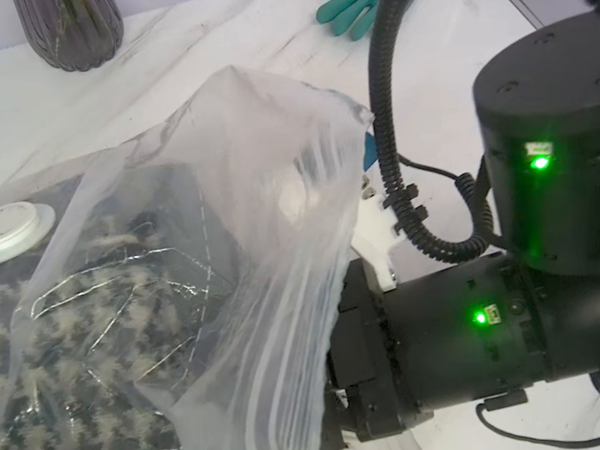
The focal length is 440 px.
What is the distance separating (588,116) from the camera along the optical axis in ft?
0.397

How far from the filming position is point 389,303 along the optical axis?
0.185 metres

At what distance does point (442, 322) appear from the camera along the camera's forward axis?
171 millimetres

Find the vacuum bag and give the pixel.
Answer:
(265, 182)

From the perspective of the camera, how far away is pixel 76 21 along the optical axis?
504mm

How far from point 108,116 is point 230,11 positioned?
214 mm

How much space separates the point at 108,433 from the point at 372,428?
13.6 cm

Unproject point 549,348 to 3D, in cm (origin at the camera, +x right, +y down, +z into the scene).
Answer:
(9.6, 4.5, 16.4)

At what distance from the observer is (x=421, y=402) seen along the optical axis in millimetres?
177

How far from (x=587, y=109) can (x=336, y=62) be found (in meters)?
0.471

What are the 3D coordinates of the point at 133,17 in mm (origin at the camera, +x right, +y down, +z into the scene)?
(-207, -237, 591)

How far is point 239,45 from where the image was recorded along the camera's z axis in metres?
0.574

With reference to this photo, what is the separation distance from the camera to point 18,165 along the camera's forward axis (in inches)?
18.39

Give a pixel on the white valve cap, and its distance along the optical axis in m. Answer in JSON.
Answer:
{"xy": [4, 234], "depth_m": 0.244}

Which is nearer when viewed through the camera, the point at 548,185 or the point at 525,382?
the point at 548,185

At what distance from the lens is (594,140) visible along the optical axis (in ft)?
0.403

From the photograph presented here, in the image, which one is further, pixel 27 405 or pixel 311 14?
pixel 311 14

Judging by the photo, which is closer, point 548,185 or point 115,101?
point 548,185

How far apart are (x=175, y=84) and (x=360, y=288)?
427 millimetres
